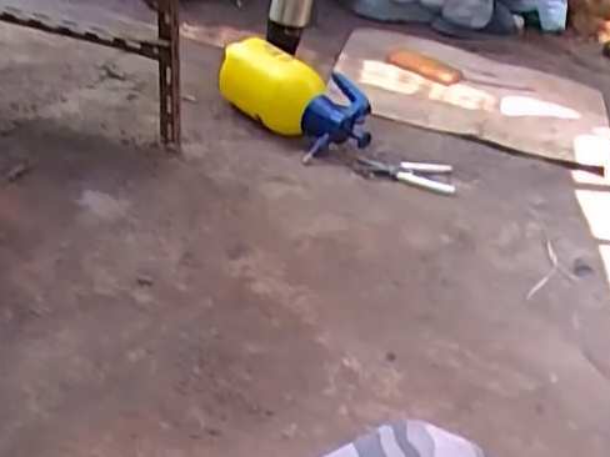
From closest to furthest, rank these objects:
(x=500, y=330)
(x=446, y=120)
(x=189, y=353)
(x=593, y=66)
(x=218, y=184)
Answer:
(x=189, y=353), (x=500, y=330), (x=218, y=184), (x=446, y=120), (x=593, y=66)

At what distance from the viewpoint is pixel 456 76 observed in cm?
174.0

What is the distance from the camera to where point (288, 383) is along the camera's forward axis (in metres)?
0.943

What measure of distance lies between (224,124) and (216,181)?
8.06 inches

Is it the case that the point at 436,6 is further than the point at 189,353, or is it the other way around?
the point at 436,6

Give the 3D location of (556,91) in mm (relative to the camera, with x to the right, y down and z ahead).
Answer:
(541, -294, 1708)

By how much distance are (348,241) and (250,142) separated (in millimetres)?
307

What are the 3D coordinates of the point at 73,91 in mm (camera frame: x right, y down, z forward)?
(-412, -243, 1435)

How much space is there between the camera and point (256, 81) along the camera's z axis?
1.481 metres

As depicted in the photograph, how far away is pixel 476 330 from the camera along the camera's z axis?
1062 mm

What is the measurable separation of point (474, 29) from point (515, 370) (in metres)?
1.259

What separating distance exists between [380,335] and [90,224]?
1.443 ft

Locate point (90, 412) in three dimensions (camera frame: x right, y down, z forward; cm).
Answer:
(-23.0, 19.8, 86.8)

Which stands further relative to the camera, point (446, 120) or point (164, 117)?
point (446, 120)

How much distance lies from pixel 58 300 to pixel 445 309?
1.664 feet

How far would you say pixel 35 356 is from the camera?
3.058 feet

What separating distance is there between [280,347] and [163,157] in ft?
1.523

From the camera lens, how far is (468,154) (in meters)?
1.442

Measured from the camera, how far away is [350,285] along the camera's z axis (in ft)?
3.730

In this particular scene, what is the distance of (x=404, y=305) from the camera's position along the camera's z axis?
110.0 cm

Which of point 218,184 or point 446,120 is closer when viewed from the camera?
point 218,184

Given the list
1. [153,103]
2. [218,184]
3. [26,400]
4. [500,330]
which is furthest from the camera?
[153,103]

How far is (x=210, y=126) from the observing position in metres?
1.435
